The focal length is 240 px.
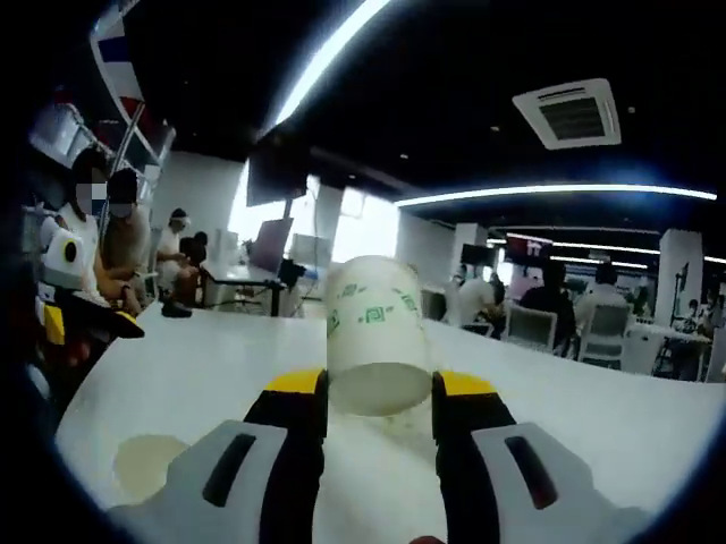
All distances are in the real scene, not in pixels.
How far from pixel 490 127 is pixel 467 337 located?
8.107 feet

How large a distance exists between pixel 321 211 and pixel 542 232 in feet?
17.222

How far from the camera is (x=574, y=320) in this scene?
1506 mm

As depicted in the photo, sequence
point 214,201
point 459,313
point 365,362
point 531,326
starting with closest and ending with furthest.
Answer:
point 365,362 → point 531,326 → point 459,313 → point 214,201

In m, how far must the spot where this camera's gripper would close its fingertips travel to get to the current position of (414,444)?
0.227

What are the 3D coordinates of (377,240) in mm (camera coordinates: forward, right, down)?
(5799, -9, -533)

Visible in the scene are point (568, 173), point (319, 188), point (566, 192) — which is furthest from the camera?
point (319, 188)

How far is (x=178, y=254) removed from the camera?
202.1cm

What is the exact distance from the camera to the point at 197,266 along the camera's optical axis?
243.4 cm

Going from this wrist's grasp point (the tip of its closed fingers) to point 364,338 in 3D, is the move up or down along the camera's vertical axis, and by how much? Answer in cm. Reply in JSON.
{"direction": "up", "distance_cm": 1.9}

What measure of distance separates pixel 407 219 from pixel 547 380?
5880 millimetres

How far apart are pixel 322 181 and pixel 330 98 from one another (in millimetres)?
2838

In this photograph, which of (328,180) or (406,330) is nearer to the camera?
(406,330)

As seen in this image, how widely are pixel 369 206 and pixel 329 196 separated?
102.5cm

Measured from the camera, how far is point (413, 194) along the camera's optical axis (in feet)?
17.420

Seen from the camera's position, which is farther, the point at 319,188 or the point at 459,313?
the point at 319,188

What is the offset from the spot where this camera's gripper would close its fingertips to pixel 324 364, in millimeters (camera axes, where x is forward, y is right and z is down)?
(355, -126, 166)

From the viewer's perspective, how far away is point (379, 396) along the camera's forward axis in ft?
0.364

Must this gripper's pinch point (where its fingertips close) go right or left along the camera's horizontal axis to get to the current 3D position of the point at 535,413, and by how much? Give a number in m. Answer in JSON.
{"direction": "right", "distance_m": 0.286}

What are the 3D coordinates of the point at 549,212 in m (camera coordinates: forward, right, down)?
(4.084, 3.651, -1.072)

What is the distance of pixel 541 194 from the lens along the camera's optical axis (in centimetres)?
347.4

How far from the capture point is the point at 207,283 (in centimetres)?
229.5

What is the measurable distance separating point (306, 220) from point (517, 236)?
3.958m

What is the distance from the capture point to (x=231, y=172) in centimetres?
383.2

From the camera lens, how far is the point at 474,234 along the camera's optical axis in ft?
20.769

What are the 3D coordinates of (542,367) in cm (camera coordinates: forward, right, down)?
(55.1, 50.0, 31.8)

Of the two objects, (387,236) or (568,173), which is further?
(387,236)
